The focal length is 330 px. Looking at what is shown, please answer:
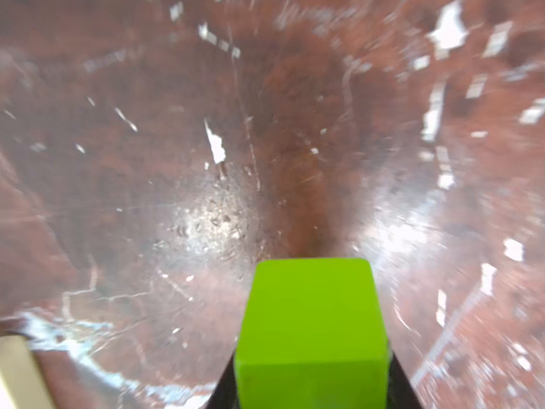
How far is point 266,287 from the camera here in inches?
3.15

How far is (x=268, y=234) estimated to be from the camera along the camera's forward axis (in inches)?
4.91

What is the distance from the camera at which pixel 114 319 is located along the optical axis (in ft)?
0.472

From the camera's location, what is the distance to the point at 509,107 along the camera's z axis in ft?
0.325

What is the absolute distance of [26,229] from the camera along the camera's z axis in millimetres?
132

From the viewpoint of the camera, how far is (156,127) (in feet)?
0.374

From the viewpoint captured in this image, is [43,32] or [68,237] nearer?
[43,32]

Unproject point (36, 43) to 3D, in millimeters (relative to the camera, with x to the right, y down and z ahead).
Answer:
(-70, -46, 108)

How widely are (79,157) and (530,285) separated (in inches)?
6.87

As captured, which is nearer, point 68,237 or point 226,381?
point 226,381

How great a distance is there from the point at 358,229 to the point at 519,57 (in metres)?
0.077

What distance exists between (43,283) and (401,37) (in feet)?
0.499

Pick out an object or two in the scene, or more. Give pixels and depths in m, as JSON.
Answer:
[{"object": "lime-green brick", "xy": [314, 309], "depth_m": 0.073}]

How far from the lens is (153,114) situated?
112mm

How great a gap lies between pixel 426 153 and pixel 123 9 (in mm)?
106

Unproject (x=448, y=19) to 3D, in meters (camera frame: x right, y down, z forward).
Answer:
(0.055, -0.054, 0.092)

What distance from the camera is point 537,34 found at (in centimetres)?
9.0

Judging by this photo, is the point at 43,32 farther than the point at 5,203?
No
